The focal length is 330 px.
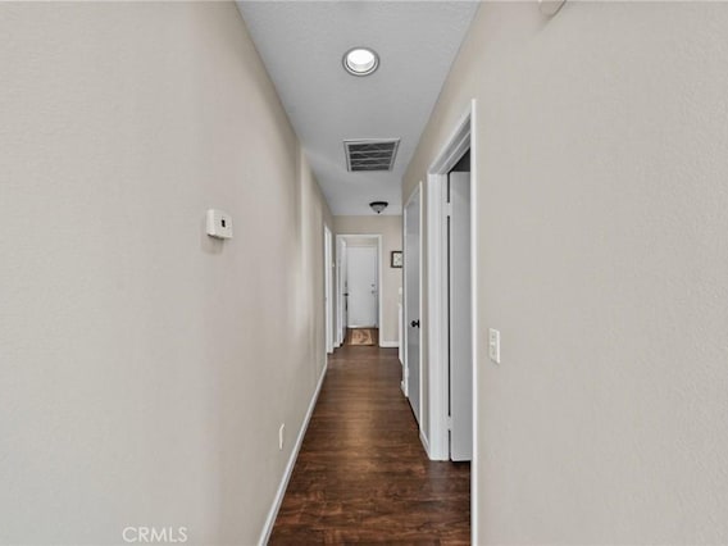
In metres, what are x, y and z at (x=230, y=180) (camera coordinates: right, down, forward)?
(-0.52, -0.36, 1.26)

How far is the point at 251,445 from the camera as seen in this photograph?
1.45 metres

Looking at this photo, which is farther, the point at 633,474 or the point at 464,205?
the point at 464,205

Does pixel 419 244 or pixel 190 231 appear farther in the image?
pixel 419 244

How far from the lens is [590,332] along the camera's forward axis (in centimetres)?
71

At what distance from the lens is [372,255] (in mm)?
8185

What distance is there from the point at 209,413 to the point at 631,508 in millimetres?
1091

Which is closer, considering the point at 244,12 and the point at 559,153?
the point at 559,153

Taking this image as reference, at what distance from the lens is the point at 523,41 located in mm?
979

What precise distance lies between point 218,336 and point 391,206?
14.8 feet

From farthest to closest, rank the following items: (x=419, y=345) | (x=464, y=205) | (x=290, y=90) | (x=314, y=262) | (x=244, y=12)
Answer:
(x=314, y=262), (x=419, y=345), (x=464, y=205), (x=290, y=90), (x=244, y=12)

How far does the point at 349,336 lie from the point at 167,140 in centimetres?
641

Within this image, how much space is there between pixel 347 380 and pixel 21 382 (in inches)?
151

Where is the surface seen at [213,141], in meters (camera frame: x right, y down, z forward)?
(-0.52, -0.45, 1.11)

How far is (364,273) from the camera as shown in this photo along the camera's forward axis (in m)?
8.28

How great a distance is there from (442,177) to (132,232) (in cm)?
199

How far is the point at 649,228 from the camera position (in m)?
0.57

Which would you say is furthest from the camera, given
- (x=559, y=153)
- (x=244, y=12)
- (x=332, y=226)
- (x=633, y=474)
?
(x=332, y=226)

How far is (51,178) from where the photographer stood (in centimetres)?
54

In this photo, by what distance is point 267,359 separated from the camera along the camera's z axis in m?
1.73

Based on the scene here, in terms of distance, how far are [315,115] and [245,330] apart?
5.20ft

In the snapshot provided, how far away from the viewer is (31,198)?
506 millimetres

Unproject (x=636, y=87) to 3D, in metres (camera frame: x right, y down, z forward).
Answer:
(0.48, -0.33, 0.59)
